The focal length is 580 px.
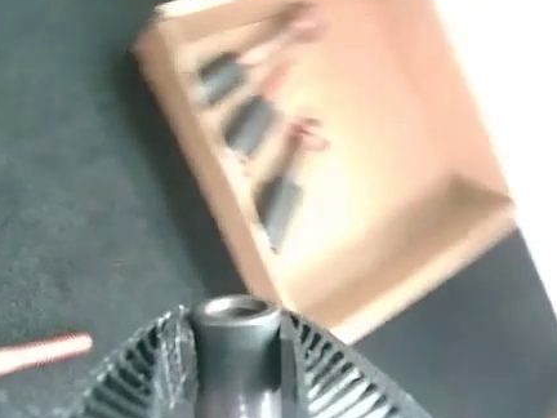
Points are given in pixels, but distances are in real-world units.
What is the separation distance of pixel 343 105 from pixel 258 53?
0.167ft

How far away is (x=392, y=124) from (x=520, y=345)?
0.16m

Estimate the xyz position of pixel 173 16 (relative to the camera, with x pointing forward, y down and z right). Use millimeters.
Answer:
(221, -73, -40)

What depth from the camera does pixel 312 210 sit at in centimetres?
28.3

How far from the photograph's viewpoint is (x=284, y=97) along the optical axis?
0.902 feet

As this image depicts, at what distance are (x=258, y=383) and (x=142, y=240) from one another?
0.14 metres

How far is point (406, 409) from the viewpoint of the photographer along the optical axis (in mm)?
93

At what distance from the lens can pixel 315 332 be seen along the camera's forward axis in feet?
0.38

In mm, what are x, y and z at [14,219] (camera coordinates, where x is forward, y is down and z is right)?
(227, 4, -101)

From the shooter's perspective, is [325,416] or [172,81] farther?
[172,81]

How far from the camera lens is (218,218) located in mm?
261

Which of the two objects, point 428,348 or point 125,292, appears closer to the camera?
point 125,292

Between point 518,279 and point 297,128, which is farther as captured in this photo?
point 518,279

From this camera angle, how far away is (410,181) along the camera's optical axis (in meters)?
0.31

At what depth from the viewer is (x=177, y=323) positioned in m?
0.12

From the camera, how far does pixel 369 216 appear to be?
297 mm

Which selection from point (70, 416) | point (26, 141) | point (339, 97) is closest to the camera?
point (70, 416)

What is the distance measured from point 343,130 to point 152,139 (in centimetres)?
9.6

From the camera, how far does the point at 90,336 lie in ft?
0.79

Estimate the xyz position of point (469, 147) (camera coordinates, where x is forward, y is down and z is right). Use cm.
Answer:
(31.9, -3.4, 10.6)

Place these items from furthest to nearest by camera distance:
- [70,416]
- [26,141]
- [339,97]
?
[339,97] → [26,141] → [70,416]

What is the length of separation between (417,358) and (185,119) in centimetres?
18.1

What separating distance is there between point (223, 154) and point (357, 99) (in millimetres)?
88
